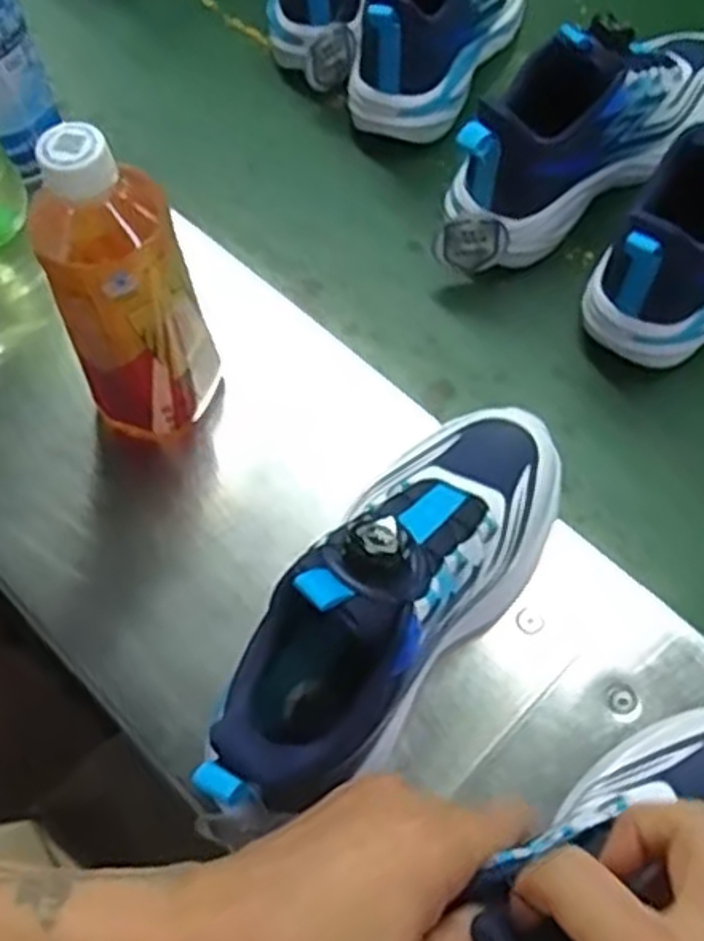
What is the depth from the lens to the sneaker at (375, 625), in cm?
43.8
